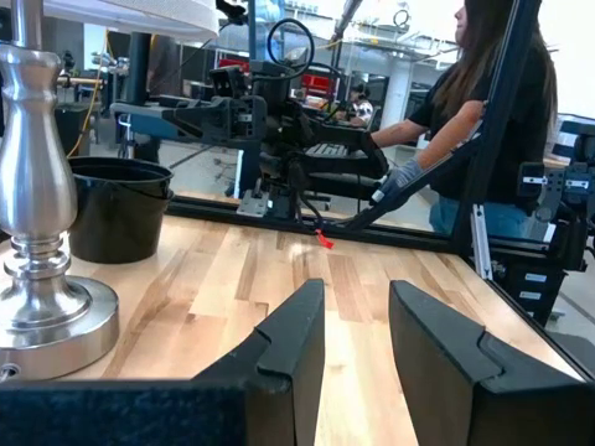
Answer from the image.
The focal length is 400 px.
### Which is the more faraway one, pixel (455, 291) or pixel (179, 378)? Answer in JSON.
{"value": "pixel (455, 291)"}

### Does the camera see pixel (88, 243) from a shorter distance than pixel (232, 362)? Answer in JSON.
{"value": false}

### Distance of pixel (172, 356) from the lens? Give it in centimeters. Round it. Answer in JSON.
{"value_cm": 37}

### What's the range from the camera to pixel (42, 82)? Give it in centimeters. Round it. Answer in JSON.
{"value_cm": 30}

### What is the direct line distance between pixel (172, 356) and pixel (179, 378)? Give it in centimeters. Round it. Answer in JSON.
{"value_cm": 3}

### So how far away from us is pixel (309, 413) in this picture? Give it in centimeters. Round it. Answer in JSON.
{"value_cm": 8}

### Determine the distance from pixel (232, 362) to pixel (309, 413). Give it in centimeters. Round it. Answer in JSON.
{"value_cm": 2}

